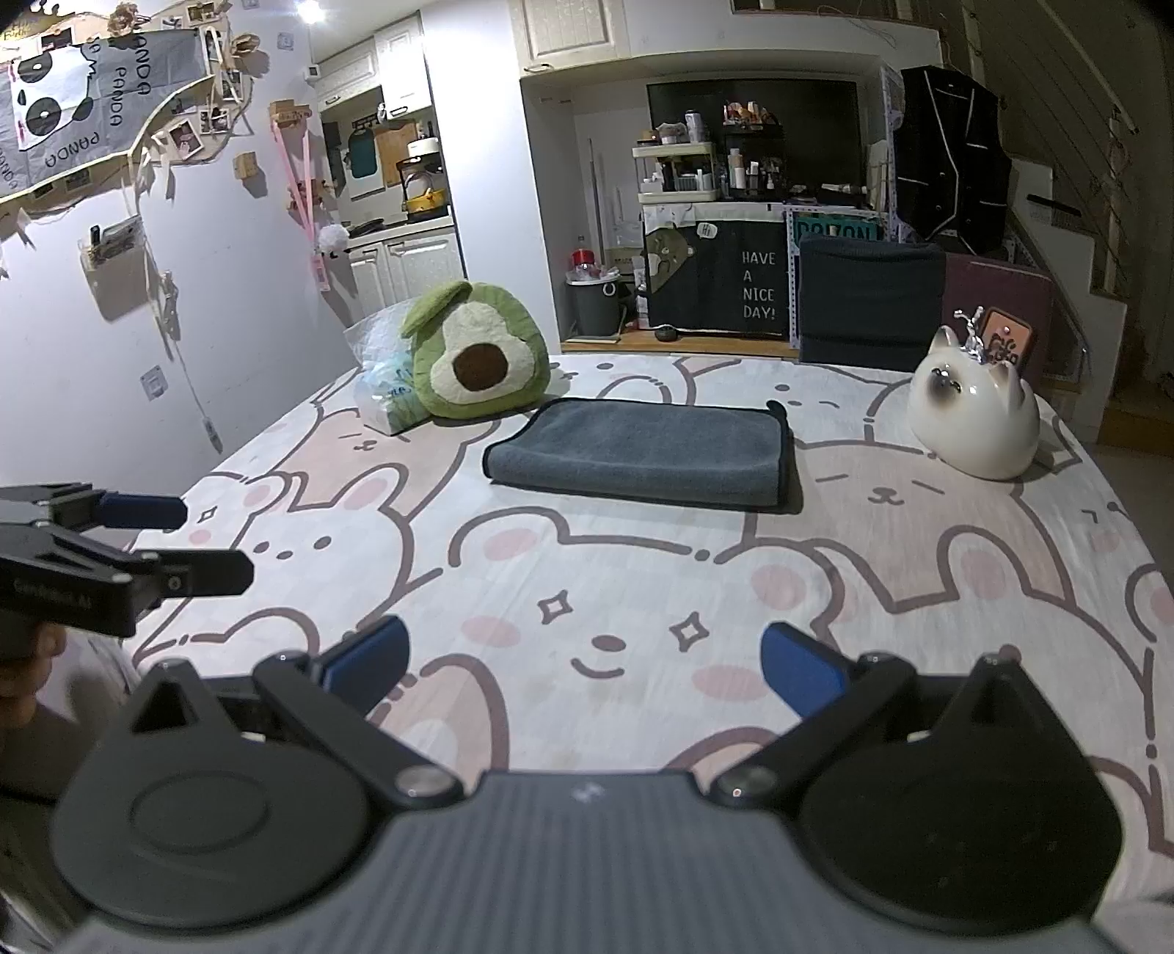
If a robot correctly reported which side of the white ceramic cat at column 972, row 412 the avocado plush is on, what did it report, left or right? left
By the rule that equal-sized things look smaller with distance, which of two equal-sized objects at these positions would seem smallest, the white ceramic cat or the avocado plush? the avocado plush
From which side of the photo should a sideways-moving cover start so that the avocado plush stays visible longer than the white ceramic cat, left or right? right
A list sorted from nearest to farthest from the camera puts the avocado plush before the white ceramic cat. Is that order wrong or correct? wrong
